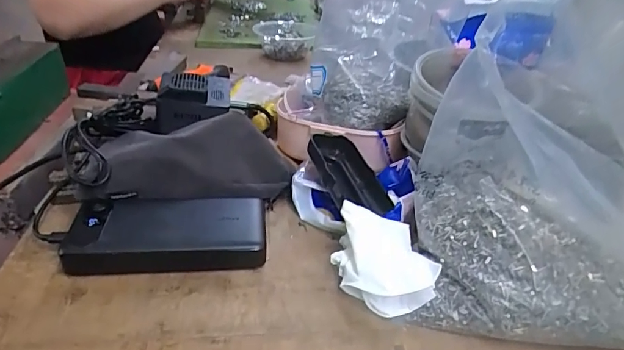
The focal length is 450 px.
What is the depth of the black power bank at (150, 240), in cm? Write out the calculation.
Edge pixels: (62, 240), (266, 232)
True span ≈ 17.2 cm
Apparent span = sqrt((266 - 62)^2 + (240 - 232)^2) = 204 px
Distance = focal length * true span / apparent span = 450 * 17.2 / 204 = 37.9 cm
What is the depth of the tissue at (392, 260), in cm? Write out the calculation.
Edge pixels: (332, 254), (435, 295)
True span ≈ 8.7 cm
Apparent span = sqrt((435 - 332)^2 + (295 - 254)^2) = 111 px
Distance = focal length * true span / apparent span = 450 * 8.7 / 111 = 35.3 cm
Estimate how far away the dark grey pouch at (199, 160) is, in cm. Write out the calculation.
Edge pixels: (78, 185), (290, 182)
True span ≈ 20.3 cm
Apparent span = sqrt((290 - 78)^2 + (185 - 182)^2) = 212 px
Distance = focal length * true span / apparent span = 450 * 20.3 / 212 = 43.1 cm
